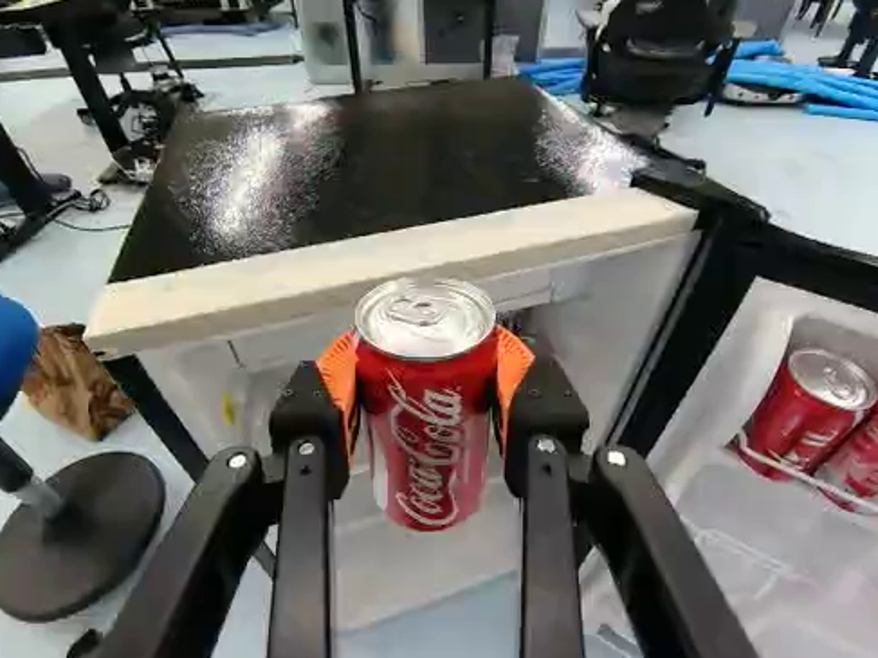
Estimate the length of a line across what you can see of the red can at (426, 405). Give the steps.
Actual span ≈ 4.4 cm
Edges: (363, 405), (487, 405)
Span in pixels = 487 - 363 = 124 px
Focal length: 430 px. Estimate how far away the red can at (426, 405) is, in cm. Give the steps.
Distance = focal length * actual span / span in pixels = 430 * 4.4 / 124 = 15.3 cm
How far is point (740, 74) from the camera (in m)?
2.690
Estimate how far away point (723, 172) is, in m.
2.032
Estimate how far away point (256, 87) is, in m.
3.234
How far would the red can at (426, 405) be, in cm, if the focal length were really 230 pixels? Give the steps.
Distance = focal length * actual span / span in pixels = 230 * 4.4 / 124 = 8.2 cm
